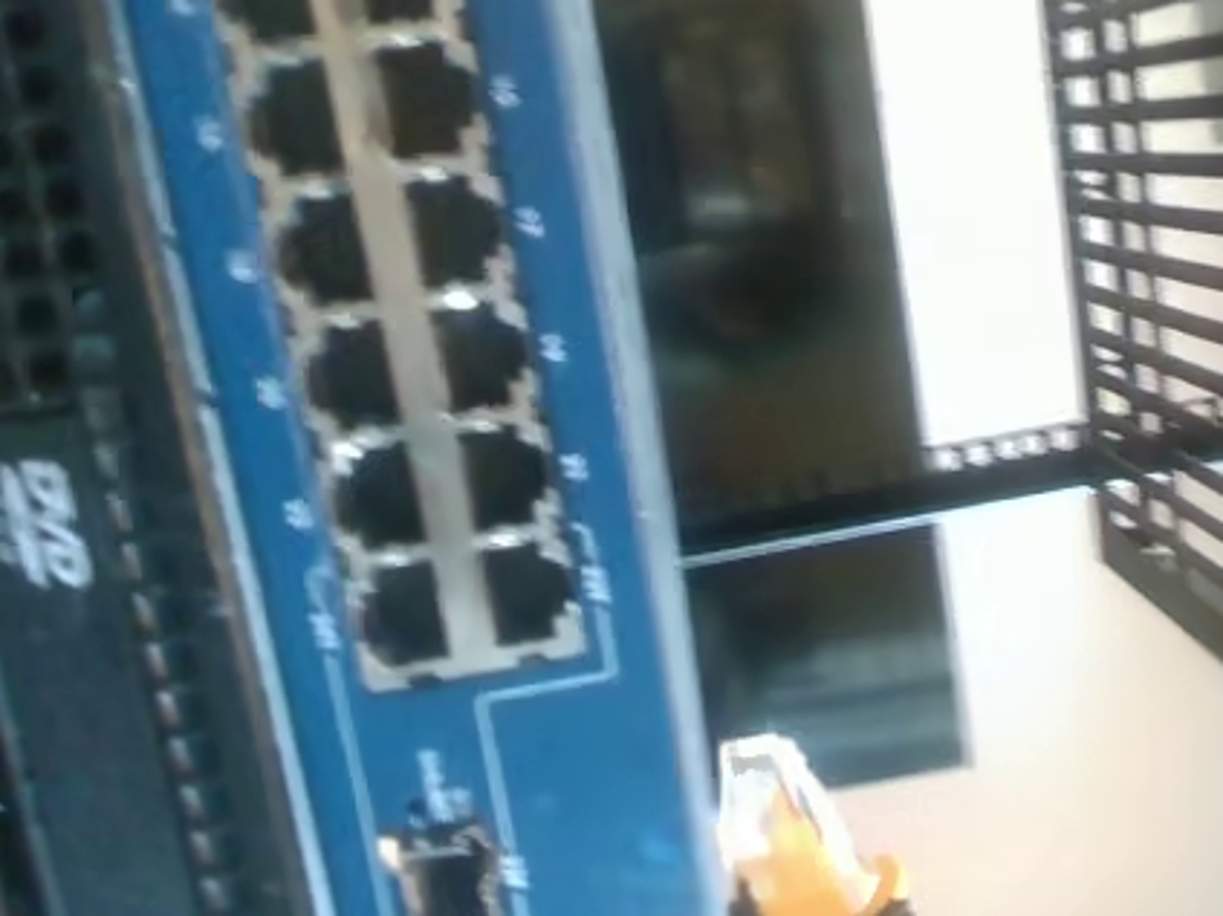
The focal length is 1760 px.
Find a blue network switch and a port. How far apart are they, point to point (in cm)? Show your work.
Blue network switch: pixel (371, 102), depth ~ 19.2 cm
Port: pixel (429, 102), depth ~ 19.3 cm
Difference in the image plane ~ 0.6 cm
Depth difference = 19.3 - 19.2 = 0.1 cm
Straight-line distance = sqrt(difference in the image plane**2 + depth difference**2) = sqrt(0.6**2 + 0.1**2) = 0.6 cm
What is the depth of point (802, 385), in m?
1.587
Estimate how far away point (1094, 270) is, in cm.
60.9
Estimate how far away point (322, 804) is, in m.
0.209
